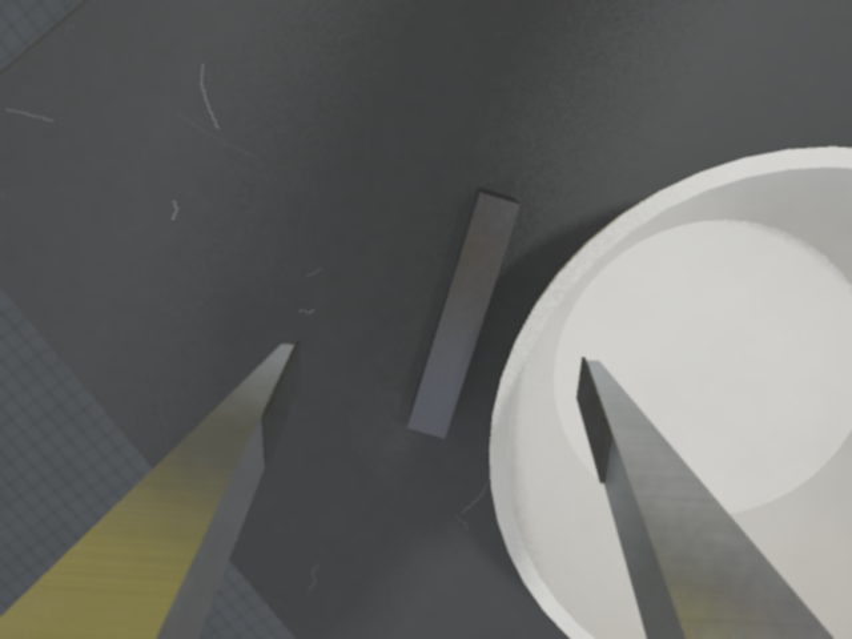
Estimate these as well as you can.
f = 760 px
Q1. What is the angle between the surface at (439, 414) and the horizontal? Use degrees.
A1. 0°.

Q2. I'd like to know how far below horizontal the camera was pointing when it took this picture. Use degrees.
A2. 75°.

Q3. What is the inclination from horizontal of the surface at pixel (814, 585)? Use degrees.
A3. 72°.

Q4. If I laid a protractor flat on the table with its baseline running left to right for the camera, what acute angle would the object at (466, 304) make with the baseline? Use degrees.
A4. 74°.

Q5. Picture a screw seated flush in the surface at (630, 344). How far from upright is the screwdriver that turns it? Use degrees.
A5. 0°.

